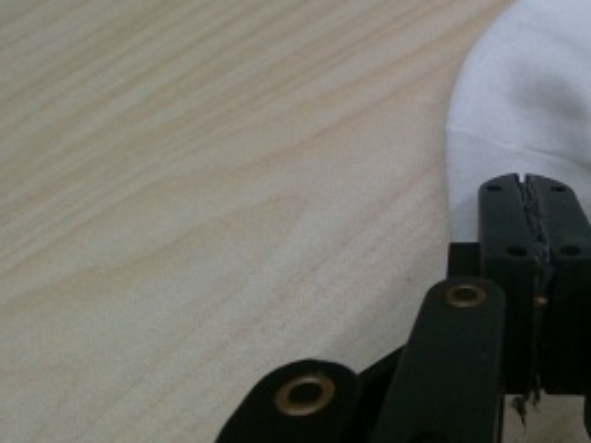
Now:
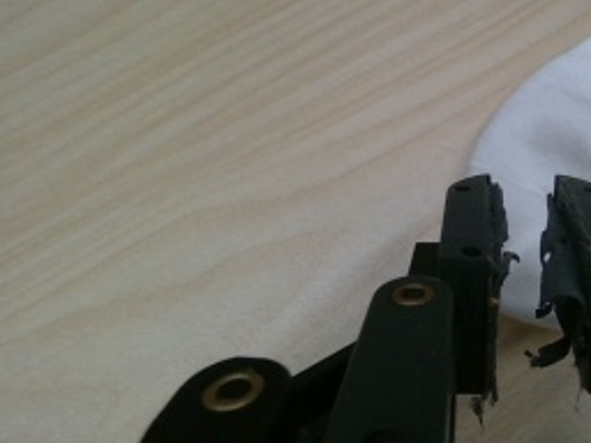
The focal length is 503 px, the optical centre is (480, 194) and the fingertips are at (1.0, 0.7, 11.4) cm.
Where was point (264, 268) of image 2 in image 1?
[230, 239]
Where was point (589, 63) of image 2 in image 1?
out of view
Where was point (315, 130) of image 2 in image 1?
[283, 91]
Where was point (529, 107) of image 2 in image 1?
[504, 53]
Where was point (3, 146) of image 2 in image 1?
out of view
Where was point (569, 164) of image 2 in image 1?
[554, 116]
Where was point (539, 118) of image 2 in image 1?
[516, 66]
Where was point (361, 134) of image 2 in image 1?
[332, 94]
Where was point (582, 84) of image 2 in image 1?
[561, 21]
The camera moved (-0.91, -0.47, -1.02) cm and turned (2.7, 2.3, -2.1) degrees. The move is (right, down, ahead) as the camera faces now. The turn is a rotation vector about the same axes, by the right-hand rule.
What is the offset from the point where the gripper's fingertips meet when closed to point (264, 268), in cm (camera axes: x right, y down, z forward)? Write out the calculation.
Match in image 1: (230, 239)
Lens distortion: small
Without the rotation = (230, 239) rotated by (-2.7, -2.3, 2.1) degrees = (201, 254)
Shift in x = 201 - 264 = -63 px
Pixels from centre = 201 - 480 = -279 px
Depth = (focal length × move right - pixels from centre × move ahead) / shift = (503 × (-0.91) - (-279) × (-1.02)) / (-63) = (-457.73 - 284.58) / (-63) = -742.31 / (-63) = 11.8 cm
Right of the camera = (x - centre x) × depth / focal length = (264 - 480) × 11.8 / 503 = -5.1 cm
Down from the camera = (y - centre y) × depth / focal length = (268 - 194) × 11.8 / 503 = 1.7 cm
Offset = (right, down, depth) - fingertips = (-5.1, 1.7, 11.8) - (1.0, 0.7, 11.4) = (-6.1, 1.0, 0.4) cm
Between the fingers? no
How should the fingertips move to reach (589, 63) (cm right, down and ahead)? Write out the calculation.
Match in image 1: out of view, so can't triangulate
Depth ≈ 14.4 cm
Right of the camera = (x - centre x) × depth / focal length = (589 - 480) × 14.4 / 503 = 3.1 cm
Down from the camera = (y - centre y) × depth / focal length = (63 - 194) × 14.4 / 503 = -3.8 cm
Offset = (right, down, depth) - fingertips = (3.1, -3.8, 14.4) - (1.0, 0.7, 11.4) = (2.1, -4.5, 3.0) cm
Between the fingers? no
